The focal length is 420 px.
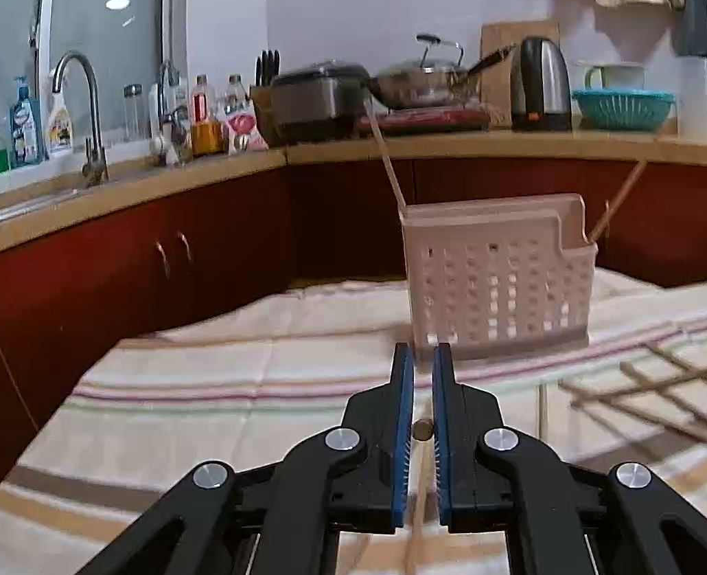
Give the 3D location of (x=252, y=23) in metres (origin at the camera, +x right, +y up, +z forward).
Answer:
(-0.478, 1.097, 1.516)

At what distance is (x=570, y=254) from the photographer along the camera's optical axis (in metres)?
0.348

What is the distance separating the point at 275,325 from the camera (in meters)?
0.563

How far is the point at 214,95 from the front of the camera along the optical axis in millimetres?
1250

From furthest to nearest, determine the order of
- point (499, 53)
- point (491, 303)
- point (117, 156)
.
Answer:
point (117, 156)
point (499, 53)
point (491, 303)

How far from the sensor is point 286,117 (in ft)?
3.729

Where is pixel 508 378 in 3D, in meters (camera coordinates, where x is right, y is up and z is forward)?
(0.139, -0.086, 0.364)

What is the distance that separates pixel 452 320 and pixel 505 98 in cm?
103.2

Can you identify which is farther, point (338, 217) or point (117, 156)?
point (117, 156)

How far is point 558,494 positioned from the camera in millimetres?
59

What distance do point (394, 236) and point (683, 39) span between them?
1.003 m

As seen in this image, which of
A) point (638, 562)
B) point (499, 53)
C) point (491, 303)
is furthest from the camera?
point (499, 53)

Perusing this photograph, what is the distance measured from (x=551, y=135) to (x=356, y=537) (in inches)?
29.40

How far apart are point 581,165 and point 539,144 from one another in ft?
0.295

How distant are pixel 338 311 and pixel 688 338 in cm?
43.6

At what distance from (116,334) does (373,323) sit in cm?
50.0

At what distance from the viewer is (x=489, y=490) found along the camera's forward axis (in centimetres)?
6.7

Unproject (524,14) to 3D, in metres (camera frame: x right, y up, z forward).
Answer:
(0.510, 0.862, 1.054)

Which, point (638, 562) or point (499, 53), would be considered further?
point (499, 53)

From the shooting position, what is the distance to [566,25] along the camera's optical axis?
3.262 feet

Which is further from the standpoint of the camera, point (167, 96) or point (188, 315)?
point (167, 96)

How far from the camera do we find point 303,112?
3.647 ft

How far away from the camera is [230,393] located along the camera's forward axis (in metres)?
0.400
